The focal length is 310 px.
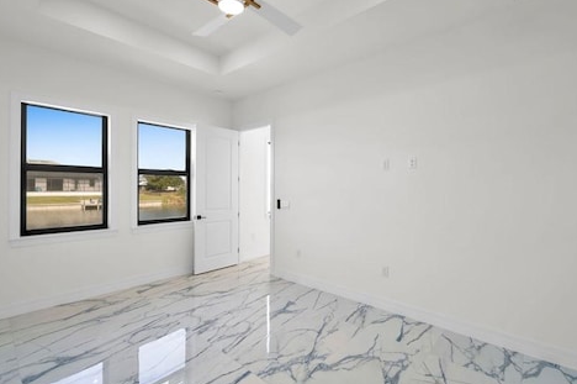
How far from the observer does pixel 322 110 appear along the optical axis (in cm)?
382

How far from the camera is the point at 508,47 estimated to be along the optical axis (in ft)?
8.19

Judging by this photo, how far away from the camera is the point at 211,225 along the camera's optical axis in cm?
467

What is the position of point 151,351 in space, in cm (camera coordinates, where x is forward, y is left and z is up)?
(248, 109, -125)

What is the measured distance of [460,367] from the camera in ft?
7.46

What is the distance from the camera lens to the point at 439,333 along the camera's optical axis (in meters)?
2.78

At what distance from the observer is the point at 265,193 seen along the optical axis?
5867 mm

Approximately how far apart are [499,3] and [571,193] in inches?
61.6

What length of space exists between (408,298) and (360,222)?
2.91ft

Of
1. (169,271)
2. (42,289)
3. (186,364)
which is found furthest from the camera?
(169,271)

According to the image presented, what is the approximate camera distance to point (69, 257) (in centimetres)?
346

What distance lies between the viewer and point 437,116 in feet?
9.50

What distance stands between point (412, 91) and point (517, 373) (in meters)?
2.45

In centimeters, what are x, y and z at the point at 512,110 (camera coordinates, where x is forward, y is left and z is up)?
(249, -182, 67)

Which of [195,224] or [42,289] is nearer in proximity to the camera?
[42,289]

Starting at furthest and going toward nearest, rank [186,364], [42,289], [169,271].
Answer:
[169,271]
[42,289]
[186,364]

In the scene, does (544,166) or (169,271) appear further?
(169,271)

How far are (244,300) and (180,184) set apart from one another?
2.07m

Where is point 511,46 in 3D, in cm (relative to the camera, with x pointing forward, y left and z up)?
(249, -182, 120)

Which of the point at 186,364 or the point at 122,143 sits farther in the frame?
the point at 122,143

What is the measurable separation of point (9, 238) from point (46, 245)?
0.32 meters

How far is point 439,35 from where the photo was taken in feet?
9.40

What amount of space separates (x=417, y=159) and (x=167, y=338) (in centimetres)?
281
